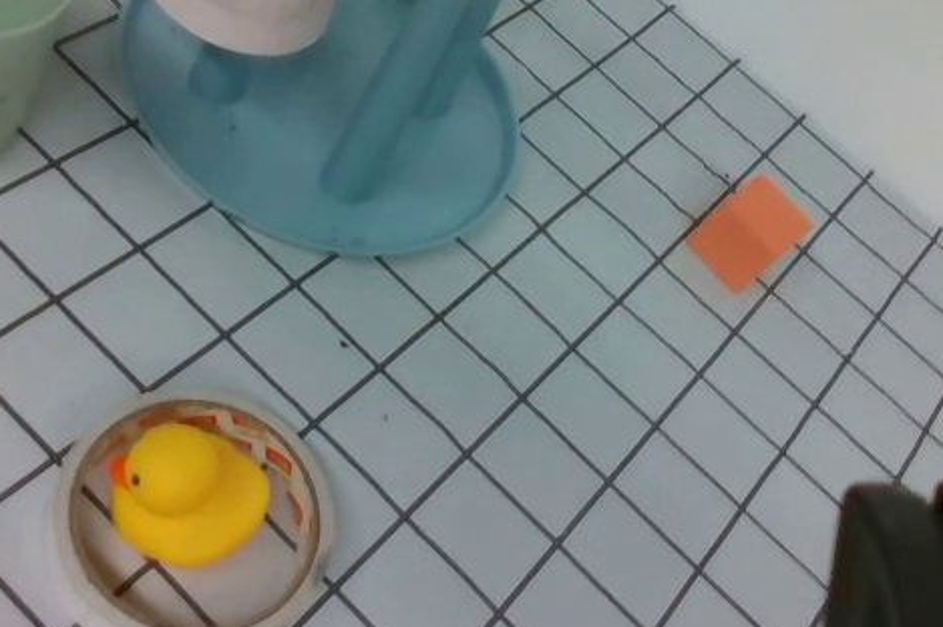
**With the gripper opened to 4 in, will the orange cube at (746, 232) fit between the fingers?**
yes

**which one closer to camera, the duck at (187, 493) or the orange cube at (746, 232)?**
That's the duck.

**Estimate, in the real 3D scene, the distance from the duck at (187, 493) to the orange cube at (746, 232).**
Best guess: 29.9 cm.

